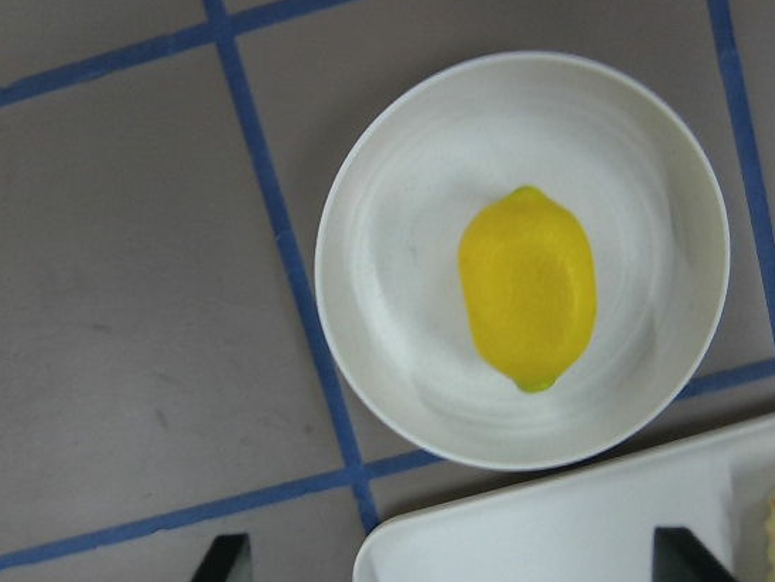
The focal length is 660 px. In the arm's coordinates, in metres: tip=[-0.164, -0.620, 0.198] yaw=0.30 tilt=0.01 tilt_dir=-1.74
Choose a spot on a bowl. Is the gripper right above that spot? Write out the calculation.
Bowl: at (555, 122)
Spot straight below the gripper: (425, 373)
Error right in the image ≈ 0.066 m
Error up in the image ≈ 0.125 m
Image right, in the arm's axes = (cos(yaw), sin(yaw)) = (cos(0.30), sin(0.30)) = (0.955, 0.296)
Image up, in the arm's axes = (-sin(yaw), cos(yaw)) = (-0.296, 0.955)
Move = error right × image right + error up × image up = 0.066 × (0.955, 0.296) + 0.125 × (-0.296, 0.955) = (0.026, 0.139) m
Target = tip + move = (-0.164, -0.620) + (0.026, 0.139) = (-0.138, -0.481) m
Distance to move = √(0.026² + 0.139²) = 0.141 m
Lined up (within 0.02 m)? 0.141 ≥ 0.02, so no
